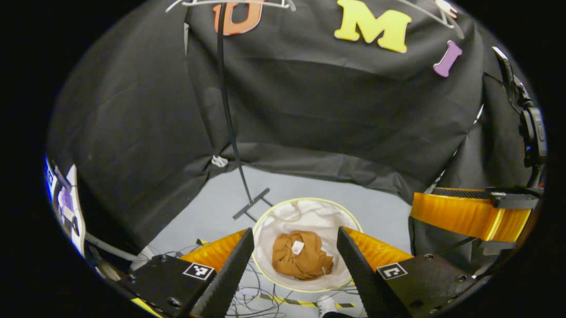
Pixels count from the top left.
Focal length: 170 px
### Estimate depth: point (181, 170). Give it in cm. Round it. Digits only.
87

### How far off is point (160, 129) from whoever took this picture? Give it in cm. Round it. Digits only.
70

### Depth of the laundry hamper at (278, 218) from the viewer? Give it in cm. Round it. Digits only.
48

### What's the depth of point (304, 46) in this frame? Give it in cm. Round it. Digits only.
55

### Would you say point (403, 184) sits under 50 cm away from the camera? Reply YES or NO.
NO

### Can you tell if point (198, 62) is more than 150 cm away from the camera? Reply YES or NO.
NO

